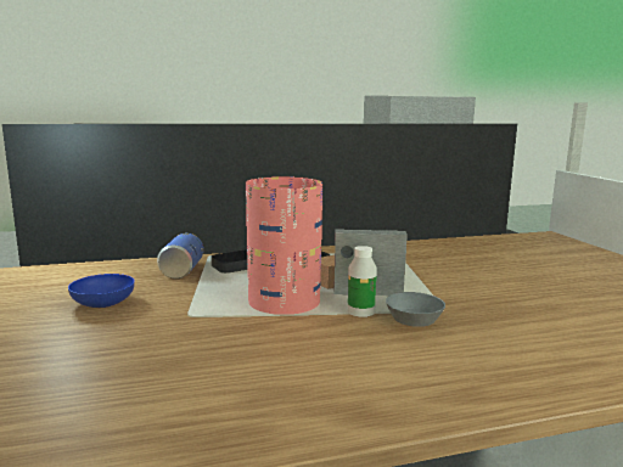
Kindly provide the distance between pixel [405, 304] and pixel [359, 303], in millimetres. Approx. 94 mm
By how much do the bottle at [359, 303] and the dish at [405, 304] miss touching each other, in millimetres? Approx. 19 mm
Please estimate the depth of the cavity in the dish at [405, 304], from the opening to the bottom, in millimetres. Approx. 27 mm
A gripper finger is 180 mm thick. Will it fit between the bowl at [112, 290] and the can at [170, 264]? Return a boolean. False
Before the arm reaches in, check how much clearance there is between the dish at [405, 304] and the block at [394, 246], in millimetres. Approx. 55 mm
